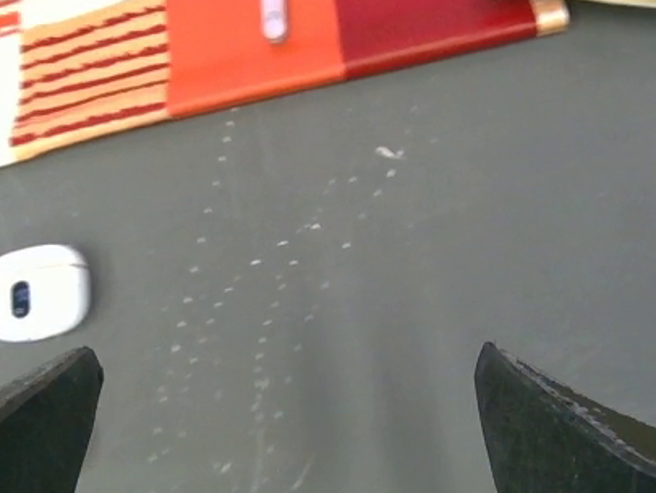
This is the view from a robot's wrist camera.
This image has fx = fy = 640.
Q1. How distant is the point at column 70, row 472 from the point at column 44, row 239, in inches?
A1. 9.0 inches

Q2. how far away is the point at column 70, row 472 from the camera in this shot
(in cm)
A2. 12.7 centimeters

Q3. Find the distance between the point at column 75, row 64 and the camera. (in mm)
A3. 353 millimeters

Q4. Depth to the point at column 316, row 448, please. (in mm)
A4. 271 millimeters

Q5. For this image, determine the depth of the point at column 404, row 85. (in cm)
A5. 31.6 centimeters

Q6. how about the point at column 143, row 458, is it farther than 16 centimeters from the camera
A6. yep

